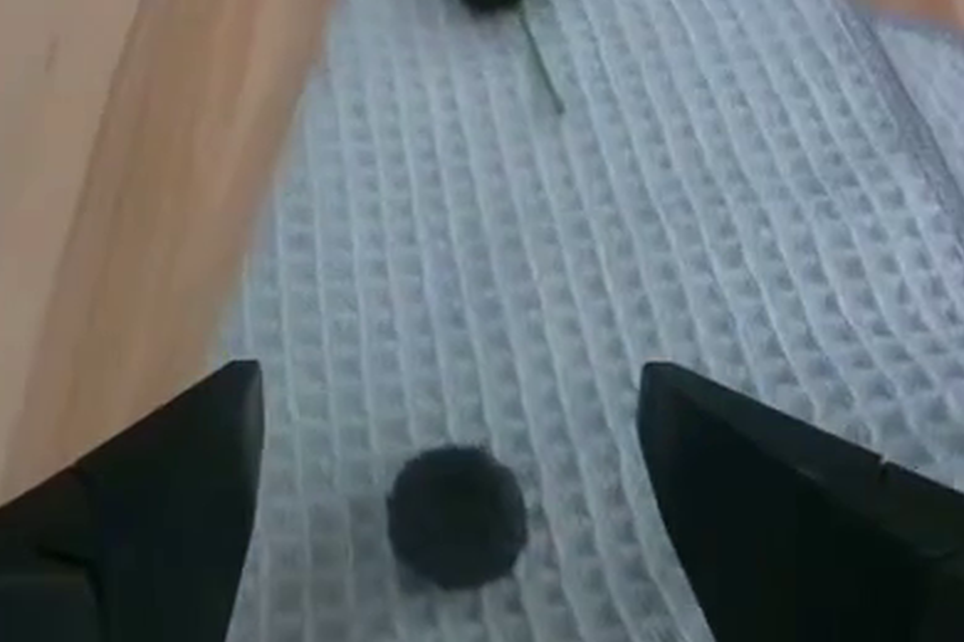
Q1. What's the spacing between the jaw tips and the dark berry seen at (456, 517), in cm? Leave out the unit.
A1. 2.3

